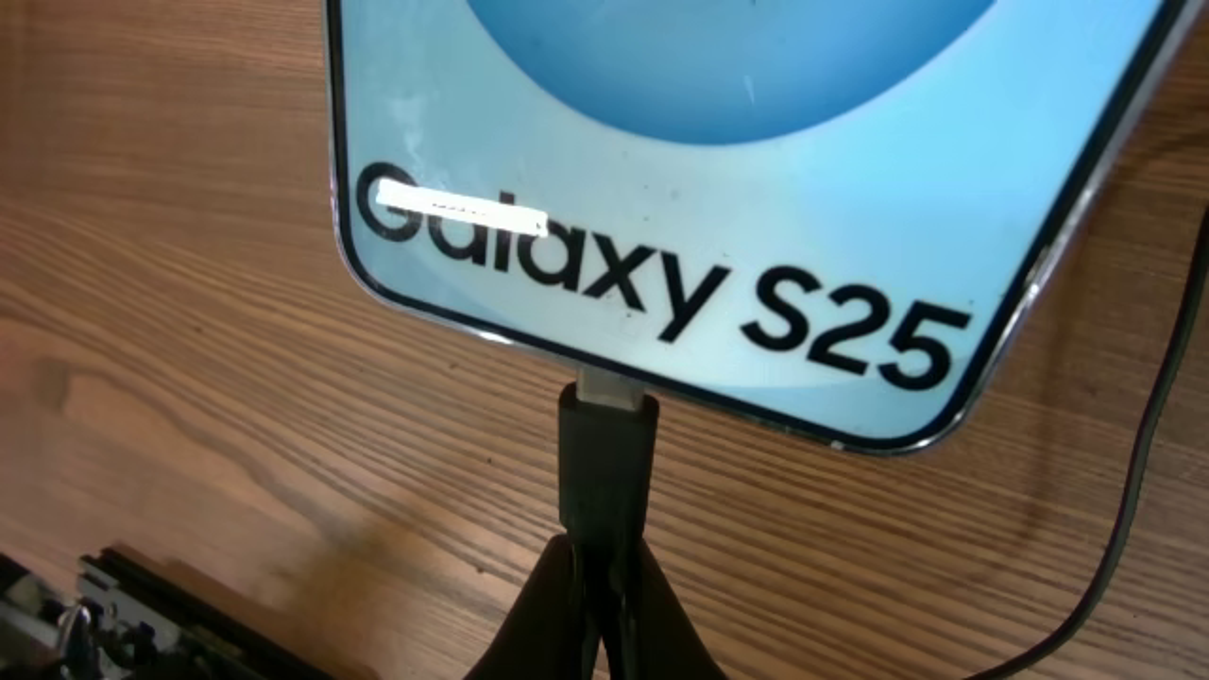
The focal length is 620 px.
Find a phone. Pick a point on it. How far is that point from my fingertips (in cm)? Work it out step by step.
Where the fingertips would meet: pixel (597, 563), depth ≈ 9.5 cm
Phone: pixel (732, 197), depth ≈ 5.5 cm
Ahead = object depth − fingertip depth = 5.5 − 9.5 = -4.0 cm
Right of the fingertips ≈ 1.2 cm
Down from the fingertips ≈ -4.7 cm
Straight-line distance = √(ahead² + right² + down²) = √((-4.0)² + 1.2² + (-4.7)²) = 6.3 cm
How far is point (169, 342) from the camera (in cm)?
41.1
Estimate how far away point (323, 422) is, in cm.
36.4
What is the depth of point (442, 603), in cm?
34.0
